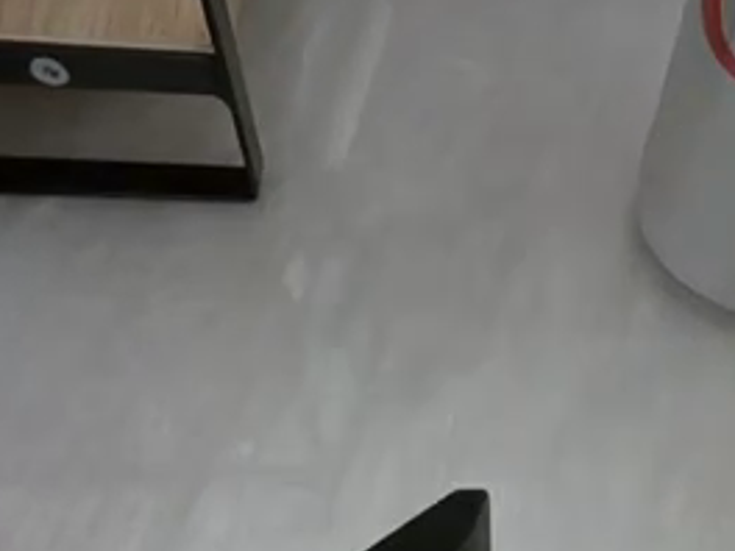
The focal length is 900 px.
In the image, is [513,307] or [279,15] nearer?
[513,307]

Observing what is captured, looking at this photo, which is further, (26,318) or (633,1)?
(633,1)

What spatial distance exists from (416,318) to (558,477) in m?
0.05

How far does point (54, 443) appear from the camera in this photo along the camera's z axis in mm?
206

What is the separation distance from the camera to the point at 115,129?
0.23m

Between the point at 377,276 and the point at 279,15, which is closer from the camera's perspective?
the point at 377,276

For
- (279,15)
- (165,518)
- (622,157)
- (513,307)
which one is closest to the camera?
(165,518)

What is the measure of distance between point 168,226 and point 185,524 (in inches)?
3.06

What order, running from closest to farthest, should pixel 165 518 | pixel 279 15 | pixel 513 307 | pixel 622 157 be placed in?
pixel 165 518, pixel 513 307, pixel 622 157, pixel 279 15

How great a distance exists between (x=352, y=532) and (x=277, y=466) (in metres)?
0.02

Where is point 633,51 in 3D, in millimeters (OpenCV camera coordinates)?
(81, -69, 273)

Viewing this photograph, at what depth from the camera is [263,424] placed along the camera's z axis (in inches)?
8.12

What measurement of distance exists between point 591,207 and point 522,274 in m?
0.03

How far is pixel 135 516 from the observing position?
0.20 meters

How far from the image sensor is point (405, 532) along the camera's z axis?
0.297ft

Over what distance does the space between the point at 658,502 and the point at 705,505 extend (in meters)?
0.01

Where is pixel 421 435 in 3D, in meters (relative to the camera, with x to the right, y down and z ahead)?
(0.012, 0.036, 0.202)

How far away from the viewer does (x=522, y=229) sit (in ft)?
0.77

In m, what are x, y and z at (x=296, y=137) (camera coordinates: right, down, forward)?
(-0.017, -0.036, 0.254)

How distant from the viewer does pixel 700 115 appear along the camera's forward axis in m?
0.17

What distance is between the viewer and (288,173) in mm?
247

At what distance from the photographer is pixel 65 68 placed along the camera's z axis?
0.693 ft

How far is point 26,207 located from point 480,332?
0.373 ft
